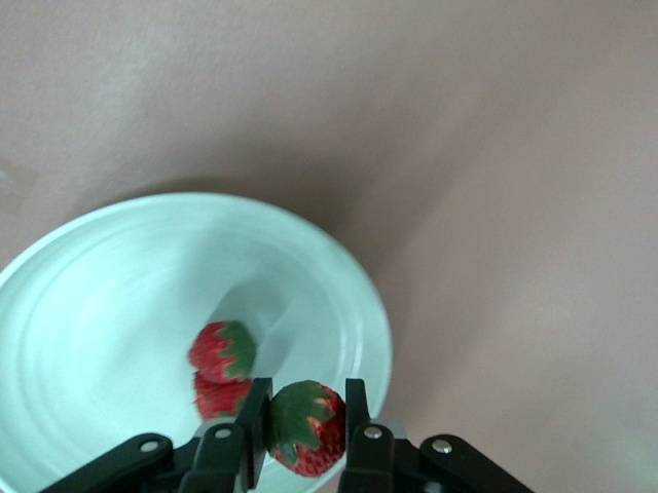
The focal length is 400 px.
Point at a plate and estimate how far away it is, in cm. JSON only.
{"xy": [108, 300], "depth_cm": 19.1}
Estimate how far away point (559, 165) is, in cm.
24.0
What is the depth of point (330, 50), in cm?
18.8
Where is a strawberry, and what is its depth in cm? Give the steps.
Position in the image: (222, 353)
Edge pixels: (189, 351), (255, 351)
Size in pixels = 255 - 189 = 66 px
Real size: about 3.3 cm
Depth = focal length * real size / size in pixels = 400 * 3.3 / 66 = 20.0 cm
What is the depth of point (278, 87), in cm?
18.7
